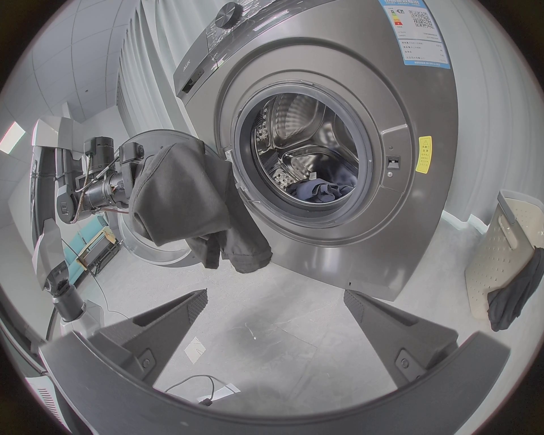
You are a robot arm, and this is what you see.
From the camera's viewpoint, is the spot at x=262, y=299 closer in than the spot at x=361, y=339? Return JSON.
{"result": false}
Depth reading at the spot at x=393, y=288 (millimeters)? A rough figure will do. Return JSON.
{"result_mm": 325}
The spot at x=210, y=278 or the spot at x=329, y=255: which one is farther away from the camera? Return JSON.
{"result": "spot at x=210, y=278"}
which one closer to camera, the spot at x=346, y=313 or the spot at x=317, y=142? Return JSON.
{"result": "spot at x=346, y=313"}
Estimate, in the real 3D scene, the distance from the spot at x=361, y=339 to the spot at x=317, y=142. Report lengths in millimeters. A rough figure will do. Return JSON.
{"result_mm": 688}
